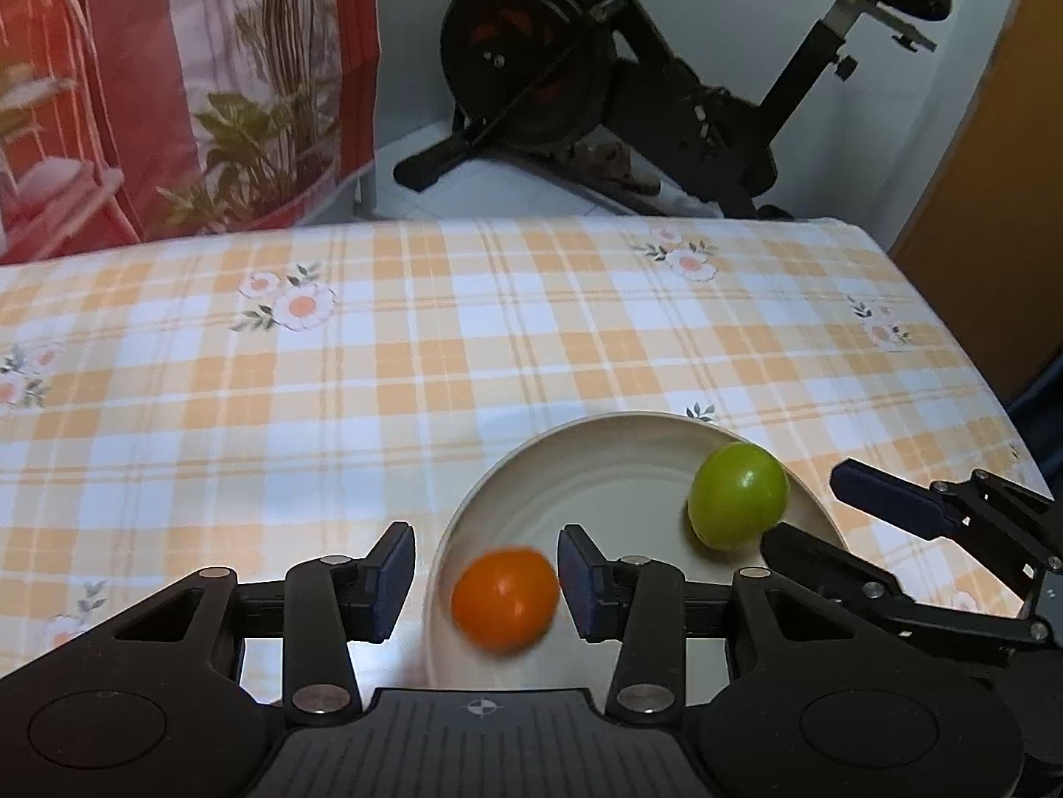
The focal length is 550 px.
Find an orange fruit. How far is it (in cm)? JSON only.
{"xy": [504, 600], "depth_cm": 18.7}
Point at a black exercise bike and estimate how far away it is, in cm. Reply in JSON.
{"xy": [537, 74], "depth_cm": 106.3}
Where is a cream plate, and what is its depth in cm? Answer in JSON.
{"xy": [615, 473], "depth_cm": 24.8}
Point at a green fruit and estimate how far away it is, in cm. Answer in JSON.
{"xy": [738, 497], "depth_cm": 20.7}
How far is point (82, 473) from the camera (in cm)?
22.9
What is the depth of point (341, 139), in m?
0.819
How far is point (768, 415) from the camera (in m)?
0.289
